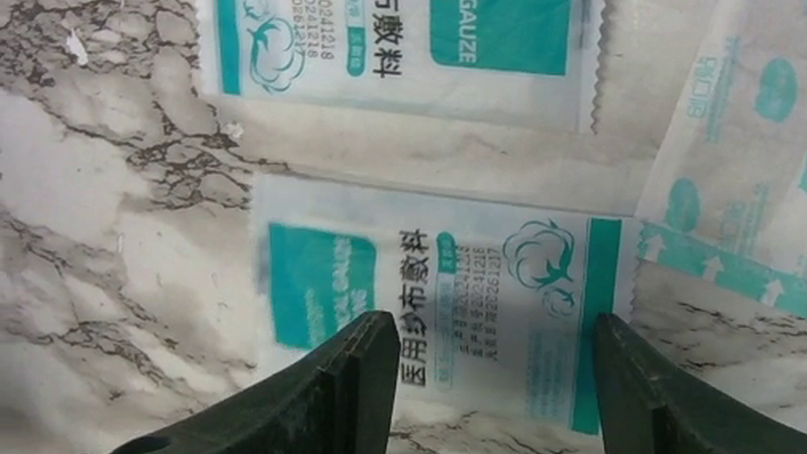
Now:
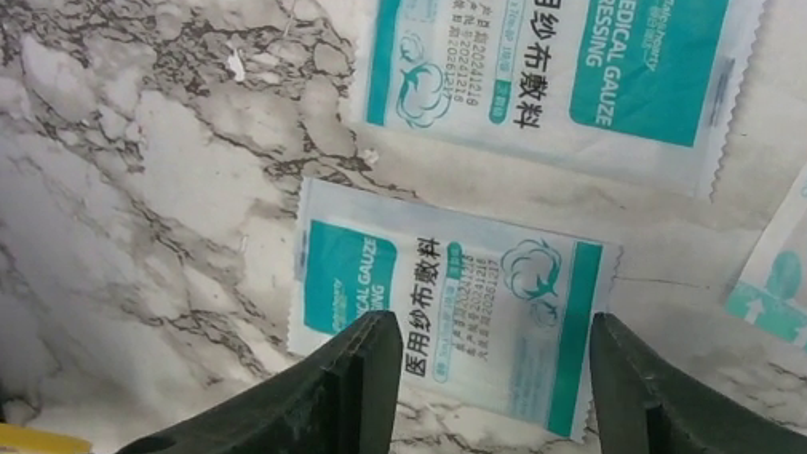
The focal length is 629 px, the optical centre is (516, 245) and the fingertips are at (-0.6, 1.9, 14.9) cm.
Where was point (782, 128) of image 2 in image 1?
[657, 42]
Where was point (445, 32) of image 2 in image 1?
out of view
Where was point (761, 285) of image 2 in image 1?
[659, 219]
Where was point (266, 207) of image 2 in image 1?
[136, 200]
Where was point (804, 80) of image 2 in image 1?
out of view
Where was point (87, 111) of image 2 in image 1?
out of view
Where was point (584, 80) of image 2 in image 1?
[439, 15]
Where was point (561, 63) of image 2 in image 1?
out of view
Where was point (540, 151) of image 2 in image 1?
[407, 101]
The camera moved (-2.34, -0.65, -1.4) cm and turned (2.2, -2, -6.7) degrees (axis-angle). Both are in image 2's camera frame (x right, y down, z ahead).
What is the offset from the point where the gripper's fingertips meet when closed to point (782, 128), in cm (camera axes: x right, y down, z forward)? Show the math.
Match in image 1: (657, 42)
Lens distortion: small
With the camera's turn undone = (657, 42) rotated by (-2.2, 2, 6.7) degrees = (700, 86)
Parallax in x = 700 - 782 = -82 px
Pixels from centre = 700 - 516 = 184 px
Depth = (focal length * move right - pixels from centre * move ahead) / parallax = (629 * (-2.34) - 184 * (-1.4)) / (-82) = (-1471.86 - (-257.6)) / (-82) = -1214.26 / (-82) = 14.8 cm
Right of the camera = (x - centre x) * depth / focal length = (782 - 516) * 14.8 / 629 = 6.3 cm
Down from the camera = (y - centre y) * depth / focal length = (128 - 245) * 14.8 / 629 = -2.8 cm
Offset = (right, down, depth) - fingertips = (6.3, -2.8, 14.8) - (-0.6, 1.9, 14.9) = (6.9, -4.7, -0.1) cm
Between the fingers? no
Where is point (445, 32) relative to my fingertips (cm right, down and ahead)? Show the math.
Match in image 1: out of view, so can't triangulate
Depth ~ 16.9 cm
Right of the camera = (x - centre x) * depth / focal length = (445 - 516) * 16.9 / 629 = -1.9 cm
Down from the camera = (y - centre y) * depth / focal length = (32 - 245) * 16.9 / 629 = -5.7 cm
Offset = (right, down, depth) - fingertips = (-1.9, -5.7, 16.9) - (-0.6, 1.9, 14.9) = (-1.3, -7.6, 2.0) cm
Between the fingers? no
